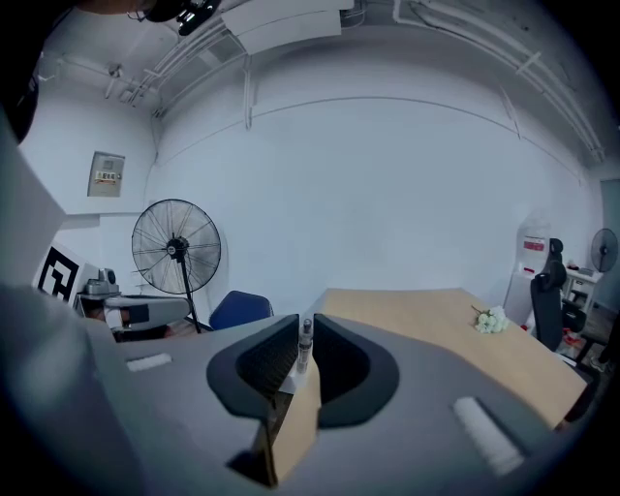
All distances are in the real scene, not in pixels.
spatial distance the point at 382,269 to the point at 311,131 ... 42.0 in
dist the point at 360,281 to the point at 404,205 ... 22.2 in
direct distance the point at 199,177–the point at 287,206 ... 40.4 in
estimated depth of the point at 360,281 ... 36.8 in
deeper object, the point at 382,269 vs the point at 199,177 ... the point at 199,177
depth to the point at 331,233 ... 37.1 in
camera depth of the point at 404,205 ... 31.8 in
